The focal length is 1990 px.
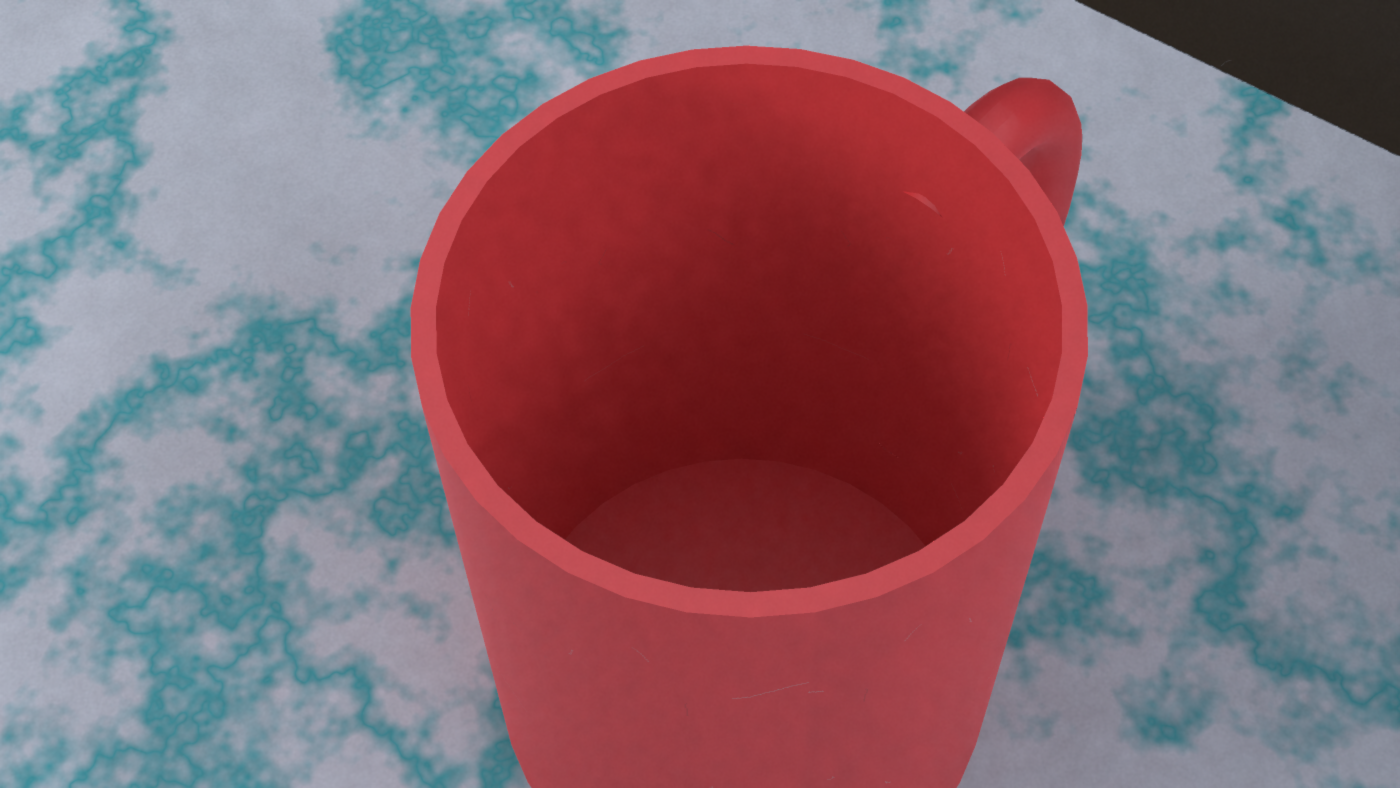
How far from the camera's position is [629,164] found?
0.27 m

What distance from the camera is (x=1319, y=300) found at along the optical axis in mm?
365

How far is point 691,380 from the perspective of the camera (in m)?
0.32

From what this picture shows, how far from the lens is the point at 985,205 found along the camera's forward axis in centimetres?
25.3

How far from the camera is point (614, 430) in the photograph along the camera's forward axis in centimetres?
32.4

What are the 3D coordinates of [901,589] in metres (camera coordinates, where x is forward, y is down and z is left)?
(0.218, 0.021, -0.022)

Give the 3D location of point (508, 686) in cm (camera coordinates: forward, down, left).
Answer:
(28.0, 4.1, 2.7)

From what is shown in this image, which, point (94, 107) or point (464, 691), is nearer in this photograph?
point (464, 691)

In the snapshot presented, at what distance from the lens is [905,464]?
1.060ft

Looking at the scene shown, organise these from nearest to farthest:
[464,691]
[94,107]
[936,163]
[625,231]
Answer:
[936,163]
[625,231]
[464,691]
[94,107]

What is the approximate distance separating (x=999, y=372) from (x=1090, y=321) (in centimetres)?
9.6

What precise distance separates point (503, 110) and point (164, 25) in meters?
0.07

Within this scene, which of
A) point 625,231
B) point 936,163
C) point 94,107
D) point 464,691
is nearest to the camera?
point 936,163

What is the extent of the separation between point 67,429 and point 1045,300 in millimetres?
191

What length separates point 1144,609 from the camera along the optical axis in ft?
1.10

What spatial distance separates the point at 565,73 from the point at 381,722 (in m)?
0.14

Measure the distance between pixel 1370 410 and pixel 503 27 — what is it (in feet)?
0.60

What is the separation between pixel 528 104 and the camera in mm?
391

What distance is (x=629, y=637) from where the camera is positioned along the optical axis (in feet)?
0.74

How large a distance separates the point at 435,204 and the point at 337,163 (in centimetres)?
2.2

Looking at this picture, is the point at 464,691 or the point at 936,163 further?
the point at 464,691

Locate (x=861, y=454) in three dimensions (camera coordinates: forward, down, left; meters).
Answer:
(0.332, 0.010, -0.027)
